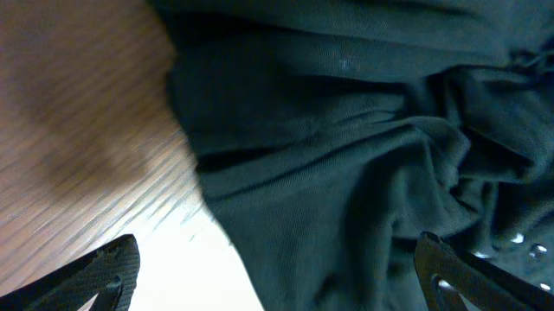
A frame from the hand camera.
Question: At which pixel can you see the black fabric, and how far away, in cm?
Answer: <363, 148>, 16.3 cm

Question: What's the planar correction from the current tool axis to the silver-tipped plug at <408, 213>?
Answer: not in this picture

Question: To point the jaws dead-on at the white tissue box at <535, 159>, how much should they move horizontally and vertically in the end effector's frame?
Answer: white tissue box not found

